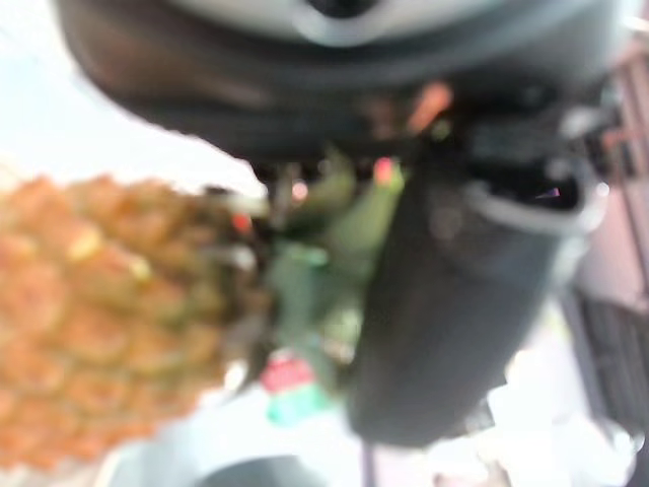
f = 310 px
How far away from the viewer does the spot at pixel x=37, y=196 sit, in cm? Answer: About 6.3 centimetres.
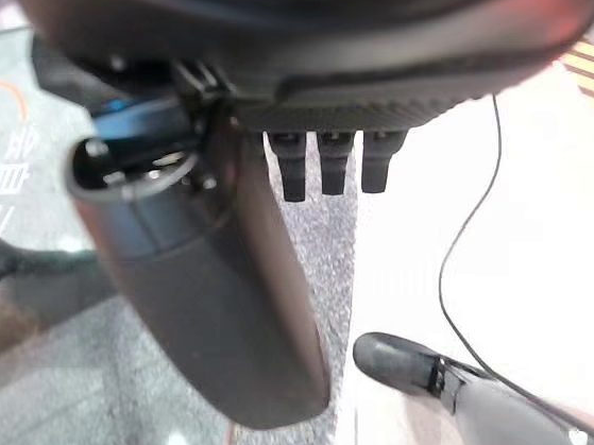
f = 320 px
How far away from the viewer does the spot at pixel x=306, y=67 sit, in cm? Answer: About 4.8 centimetres.
